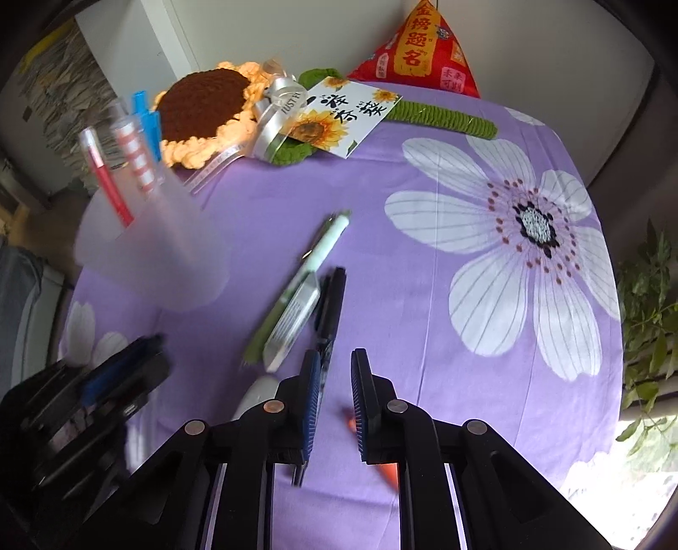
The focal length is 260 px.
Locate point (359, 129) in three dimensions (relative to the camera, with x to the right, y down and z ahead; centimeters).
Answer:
(1.9, -13.6, 19.2)

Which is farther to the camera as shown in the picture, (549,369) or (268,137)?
(268,137)

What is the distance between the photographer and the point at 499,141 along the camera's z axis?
210 mm

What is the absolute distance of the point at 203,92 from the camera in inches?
7.17

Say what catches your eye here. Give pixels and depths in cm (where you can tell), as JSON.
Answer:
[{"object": "black marker", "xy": [331, 305], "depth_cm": 15.7}, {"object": "red pouch", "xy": [424, 47]}, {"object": "crocheted sunflower", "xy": [204, 106], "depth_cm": 18.6}, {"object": "sunflower card", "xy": [339, 114], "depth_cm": 19.8}]

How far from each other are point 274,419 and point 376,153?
0.219 meters

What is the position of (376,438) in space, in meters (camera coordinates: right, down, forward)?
(0.012, 0.046, 0.070)

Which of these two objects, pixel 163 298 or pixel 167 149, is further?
pixel 167 149

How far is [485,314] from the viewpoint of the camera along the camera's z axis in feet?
0.497

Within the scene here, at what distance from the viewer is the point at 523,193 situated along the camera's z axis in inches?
7.15

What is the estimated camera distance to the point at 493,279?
0.524ft

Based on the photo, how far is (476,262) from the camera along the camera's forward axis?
16.6cm

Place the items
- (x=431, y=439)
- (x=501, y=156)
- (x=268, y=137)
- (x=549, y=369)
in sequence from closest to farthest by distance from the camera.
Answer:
(x=431, y=439), (x=549, y=369), (x=268, y=137), (x=501, y=156)

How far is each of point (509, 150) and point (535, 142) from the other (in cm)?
6.3

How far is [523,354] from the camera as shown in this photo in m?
0.138

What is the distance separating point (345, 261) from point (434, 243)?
0.065 m

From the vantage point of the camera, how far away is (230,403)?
0.145 meters

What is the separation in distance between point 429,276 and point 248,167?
189 millimetres
